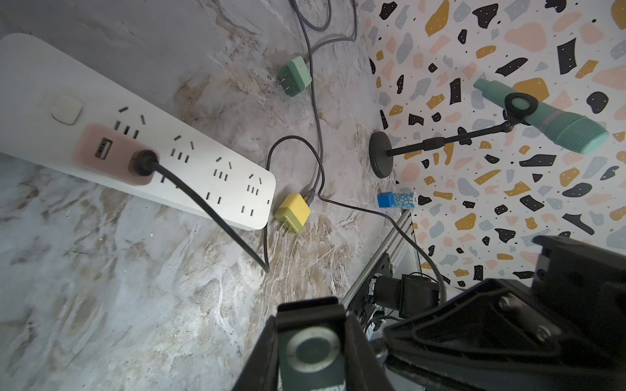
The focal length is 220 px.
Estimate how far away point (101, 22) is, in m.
0.196
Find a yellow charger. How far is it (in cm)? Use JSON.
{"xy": [291, 213], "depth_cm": 32.0}
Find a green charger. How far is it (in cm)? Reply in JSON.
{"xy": [295, 76], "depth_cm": 33.5}
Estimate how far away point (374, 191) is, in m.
0.573
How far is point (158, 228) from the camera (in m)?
0.220
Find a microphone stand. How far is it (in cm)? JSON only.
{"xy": [381, 153], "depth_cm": 58.1}
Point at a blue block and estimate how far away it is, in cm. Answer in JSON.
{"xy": [386, 200], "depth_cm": 57.2}
